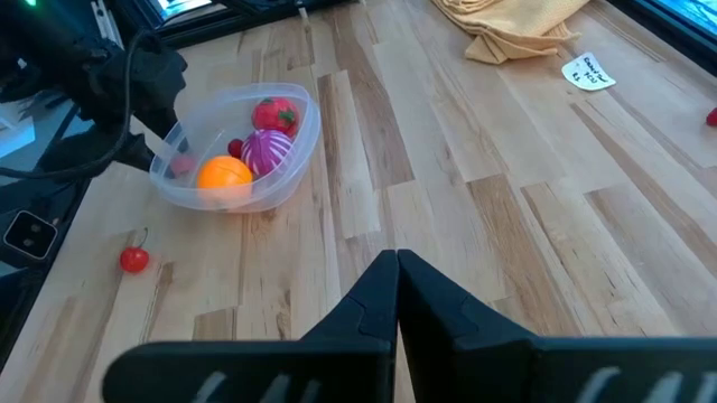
Input: If the arm carries something sideways from the orange at pixel (x=225, y=172) to the small white label at pixel (x=584, y=72), which direction does it move across the picture, right or left?
Output: right
Input: To pass between the small cherry at pixel (x=136, y=256) and the red fruit at pixel (x=275, y=115) without going around either, which side of the small cherry at pixel (x=136, y=256) should the fingers skim past, right or left?
Output: right
Input: Which of the red fruit at pixel (x=275, y=115) or the small white label at pixel (x=584, y=72) could be slid right, as the camera sees it, without getting any closer to the other?
Output: the small white label
Input: Rotating the image by a full turn, which half holds the small cherry at pixel (x=136, y=256), left or right?
Output: left
